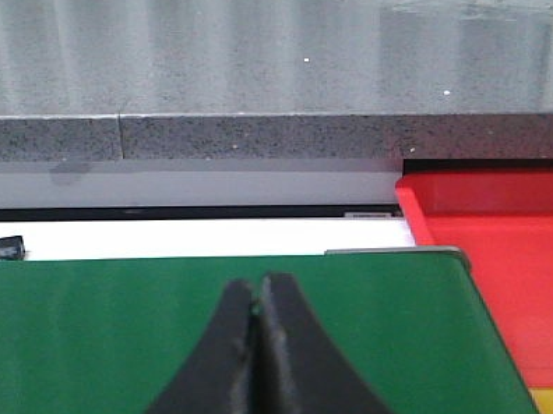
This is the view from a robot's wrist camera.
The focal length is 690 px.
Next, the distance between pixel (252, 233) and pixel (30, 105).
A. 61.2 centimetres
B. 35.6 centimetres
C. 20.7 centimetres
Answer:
C.
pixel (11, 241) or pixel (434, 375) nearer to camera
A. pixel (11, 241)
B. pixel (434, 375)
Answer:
B.
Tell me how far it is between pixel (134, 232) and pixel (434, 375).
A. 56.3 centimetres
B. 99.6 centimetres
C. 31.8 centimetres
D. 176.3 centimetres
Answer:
C.
